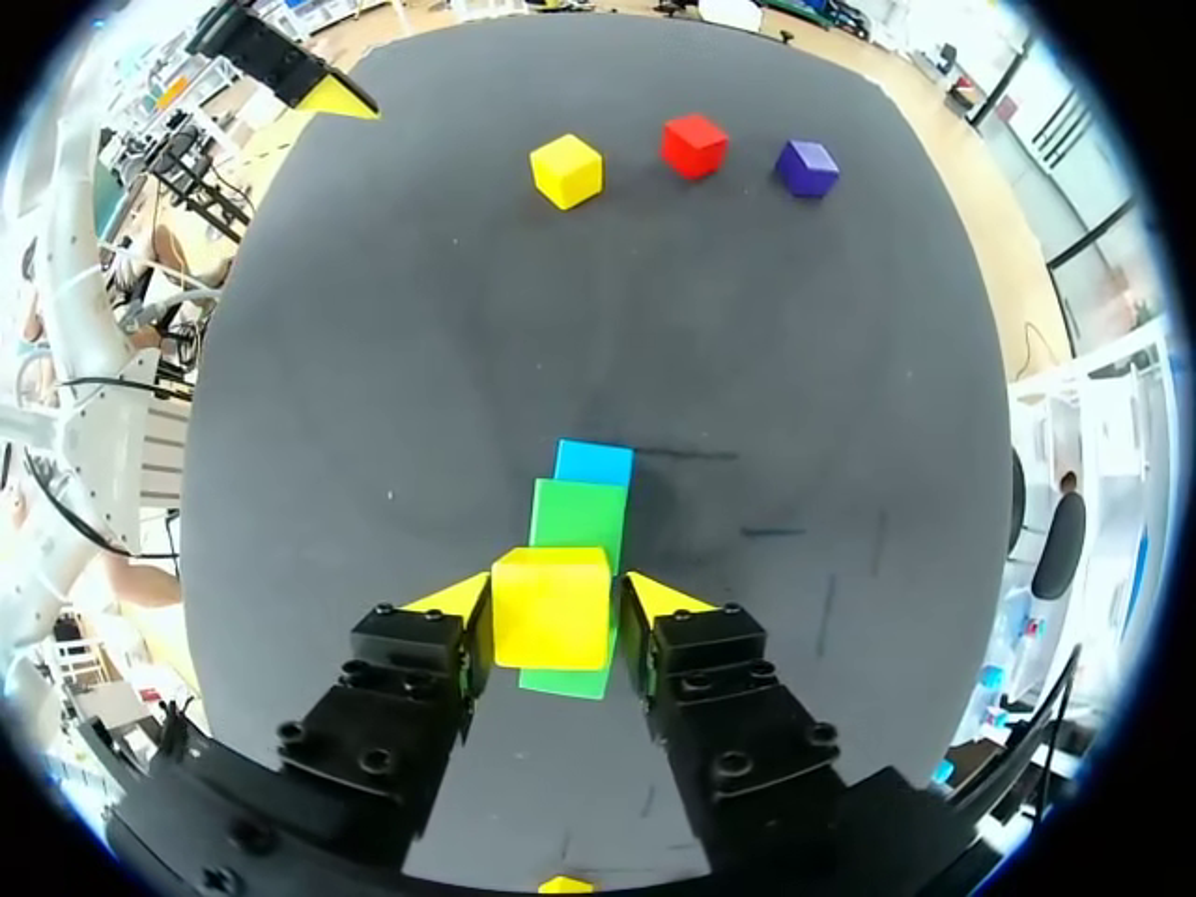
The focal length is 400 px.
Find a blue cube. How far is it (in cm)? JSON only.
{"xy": [583, 462], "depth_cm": 15.8}
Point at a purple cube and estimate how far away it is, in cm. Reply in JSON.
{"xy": [808, 169], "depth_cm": 17.6}
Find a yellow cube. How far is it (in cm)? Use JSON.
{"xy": [567, 167], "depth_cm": 18.0}
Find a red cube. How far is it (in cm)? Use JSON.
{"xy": [696, 144], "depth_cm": 18.0}
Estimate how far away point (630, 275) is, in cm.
19.9
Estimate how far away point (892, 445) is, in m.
0.175
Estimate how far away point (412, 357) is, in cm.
20.0
